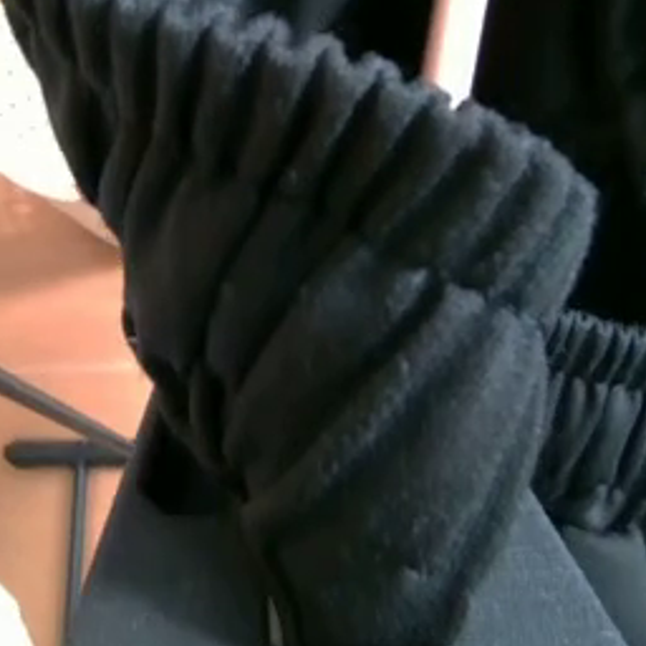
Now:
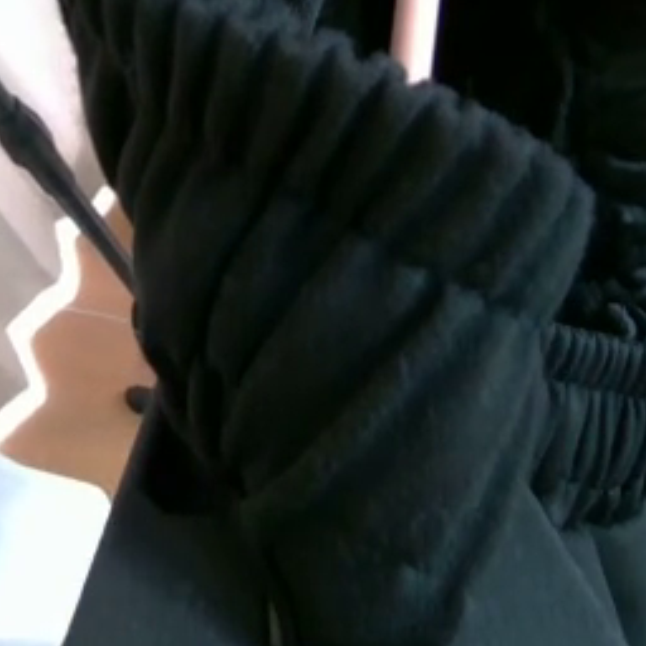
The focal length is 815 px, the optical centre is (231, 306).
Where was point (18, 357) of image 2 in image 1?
out of view
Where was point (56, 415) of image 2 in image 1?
out of view
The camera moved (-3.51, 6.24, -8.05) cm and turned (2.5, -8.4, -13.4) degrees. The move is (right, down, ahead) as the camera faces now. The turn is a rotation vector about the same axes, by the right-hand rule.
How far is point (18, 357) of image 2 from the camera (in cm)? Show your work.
Match in image 1: out of view, so can't triangulate
Estimated depth: about 135.8 cm
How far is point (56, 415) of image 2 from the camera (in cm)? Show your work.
Match in image 1: out of view, so can't triangulate
Estimated depth: about 137.8 cm
